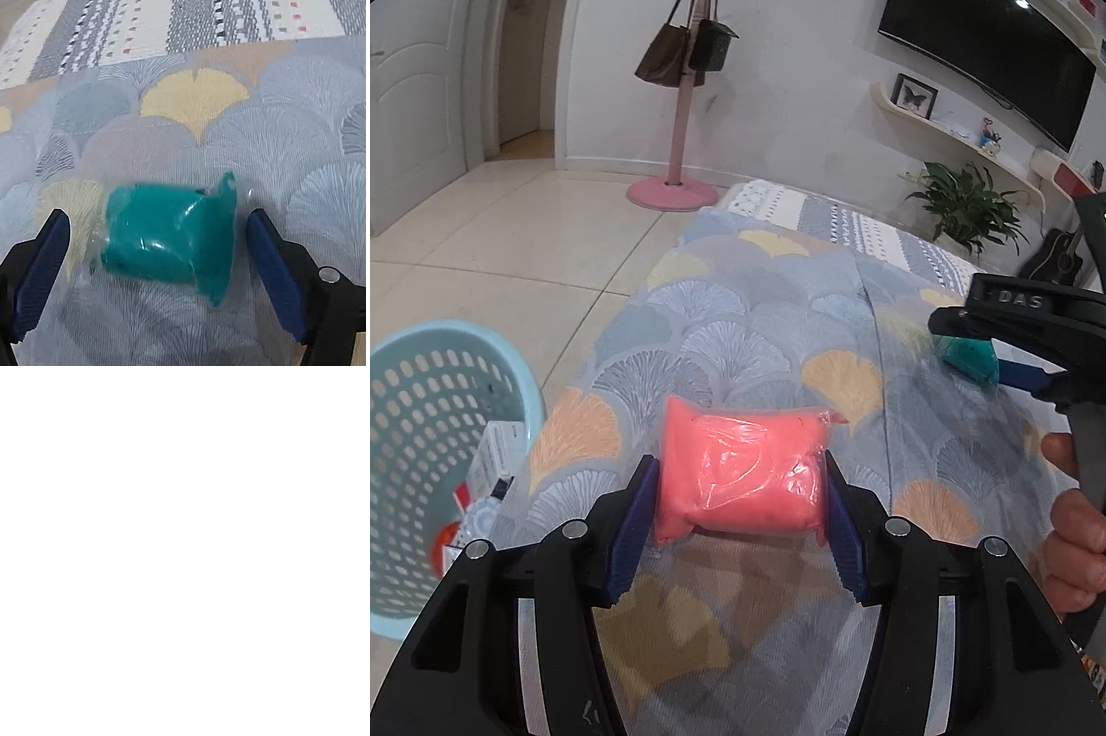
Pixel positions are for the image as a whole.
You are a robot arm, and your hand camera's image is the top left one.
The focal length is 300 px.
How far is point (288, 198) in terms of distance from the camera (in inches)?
4.84

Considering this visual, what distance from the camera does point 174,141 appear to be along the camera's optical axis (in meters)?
0.15

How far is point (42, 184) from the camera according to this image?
0.509 ft

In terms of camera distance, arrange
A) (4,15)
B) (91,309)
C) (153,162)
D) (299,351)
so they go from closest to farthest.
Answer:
(299,351)
(91,309)
(153,162)
(4,15)

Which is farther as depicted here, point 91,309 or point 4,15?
point 4,15

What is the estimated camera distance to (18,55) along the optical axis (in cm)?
23.1

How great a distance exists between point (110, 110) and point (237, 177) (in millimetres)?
83

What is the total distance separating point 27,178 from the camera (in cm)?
16.0

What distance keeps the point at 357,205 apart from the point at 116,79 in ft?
0.50

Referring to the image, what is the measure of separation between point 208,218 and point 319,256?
5.1 centimetres

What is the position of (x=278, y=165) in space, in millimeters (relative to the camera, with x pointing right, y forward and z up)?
(43, 129, 7)

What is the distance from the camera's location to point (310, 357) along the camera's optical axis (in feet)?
0.17

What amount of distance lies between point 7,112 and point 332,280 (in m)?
0.22

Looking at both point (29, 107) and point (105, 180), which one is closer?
point (105, 180)

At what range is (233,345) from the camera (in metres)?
0.11

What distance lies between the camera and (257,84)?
0.15 m

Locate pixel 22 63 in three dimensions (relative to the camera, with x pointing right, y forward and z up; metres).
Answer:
(-0.145, 0.223, 0.105)
